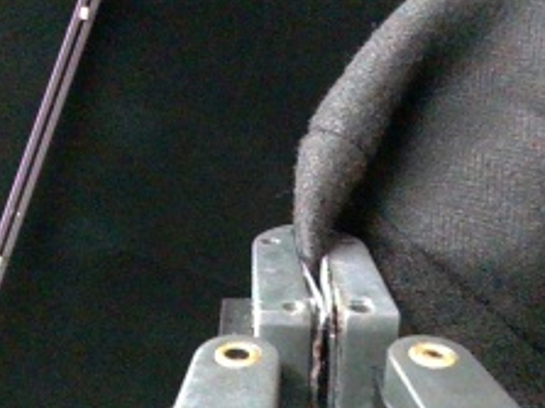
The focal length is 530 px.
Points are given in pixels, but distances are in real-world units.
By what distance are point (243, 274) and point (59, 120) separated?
1.749 ft

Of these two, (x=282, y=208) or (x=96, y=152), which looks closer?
(x=96, y=152)

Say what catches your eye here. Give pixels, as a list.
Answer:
- cloth hem (323,208)

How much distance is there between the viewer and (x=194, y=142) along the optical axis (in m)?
1.19

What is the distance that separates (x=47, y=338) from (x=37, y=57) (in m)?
0.59

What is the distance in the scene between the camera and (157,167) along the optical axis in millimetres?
1169

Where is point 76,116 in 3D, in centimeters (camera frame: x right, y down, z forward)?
(-40.4, -18.0, 109.6)

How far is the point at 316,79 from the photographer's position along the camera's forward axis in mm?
1266

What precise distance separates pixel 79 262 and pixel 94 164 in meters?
0.21

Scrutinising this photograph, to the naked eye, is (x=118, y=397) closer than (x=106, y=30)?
No

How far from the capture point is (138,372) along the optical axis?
1.22m

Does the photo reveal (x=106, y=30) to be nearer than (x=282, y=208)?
Yes

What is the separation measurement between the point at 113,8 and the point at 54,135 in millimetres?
285

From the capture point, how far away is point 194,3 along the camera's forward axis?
1.15 meters

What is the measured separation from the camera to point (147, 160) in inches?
45.61

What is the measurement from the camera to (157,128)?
115.7cm

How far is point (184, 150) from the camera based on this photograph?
3.884ft

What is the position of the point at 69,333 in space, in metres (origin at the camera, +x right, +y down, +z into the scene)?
(-0.453, 0.289, 1.155)
